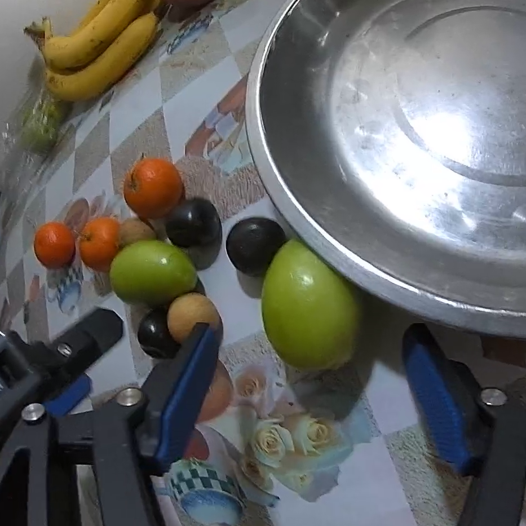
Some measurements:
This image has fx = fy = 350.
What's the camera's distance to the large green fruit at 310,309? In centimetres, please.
11.1 cm
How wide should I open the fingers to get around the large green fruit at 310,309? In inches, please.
1.6 in
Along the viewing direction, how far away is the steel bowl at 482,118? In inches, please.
5.3 in
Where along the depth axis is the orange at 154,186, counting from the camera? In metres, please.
0.179 m
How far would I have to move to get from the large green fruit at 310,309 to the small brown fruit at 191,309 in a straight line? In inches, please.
2.7 in
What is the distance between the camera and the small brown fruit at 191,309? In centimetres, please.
15.3 cm
